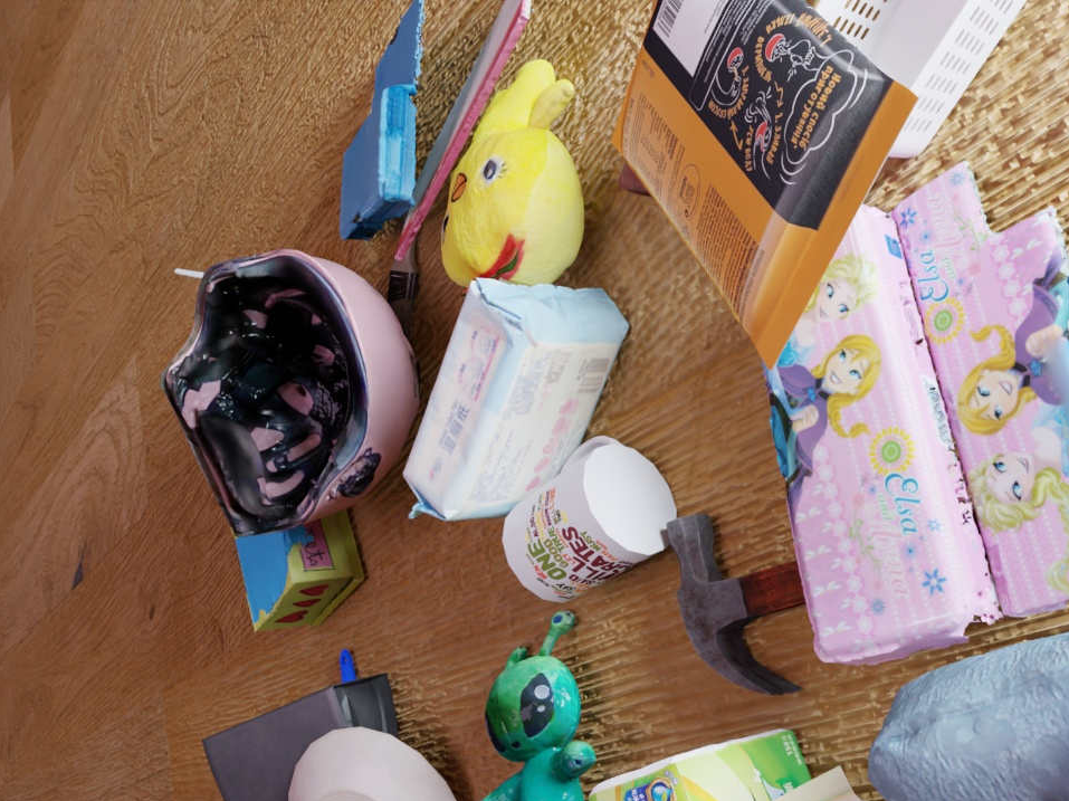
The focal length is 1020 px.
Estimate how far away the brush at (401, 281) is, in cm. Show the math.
Edges: (416, 239), (404, 334)
Physical size across the view ≈ 8.6 cm
Apparent size = sqrt((416 - 404)^2 + (334 - 239)^2) = 96 px
Distance = focal length * physical size / apparent size = 1020 * 8.6 / 96 = 91.4 cm
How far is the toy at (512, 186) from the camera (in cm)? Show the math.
Edges: (527, 61), (527, 285)
Physical size across the view ≈ 16.2 cm
Apparent size = 285 - 61 = 224 px
Distance = focal length * physical size / apparent size = 1020 * 16.2 / 224 = 73.8 cm
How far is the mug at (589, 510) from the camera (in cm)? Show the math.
Edges: (506, 561), (663, 477)
Physical size across the view ≈ 11.7 cm
Apparent size = sqrt((663 - 506)^2 + (561 - 477)^2) = 178 px
Distance = focal length * physical size / apparent size = 1020 * 11.7 / 178 = 67.0 cm
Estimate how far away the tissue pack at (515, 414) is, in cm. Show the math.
Edges: (558, 285), (469, 520)
Physical size across the view ≈ 17.2 cm
Apparent size = sqrt((558 - 469)^2 + (520 - 285)^2) = 251 px
Distance = focal length * physical size / apparent size = 1020 * 17.2 / 251 = 69.9 cm
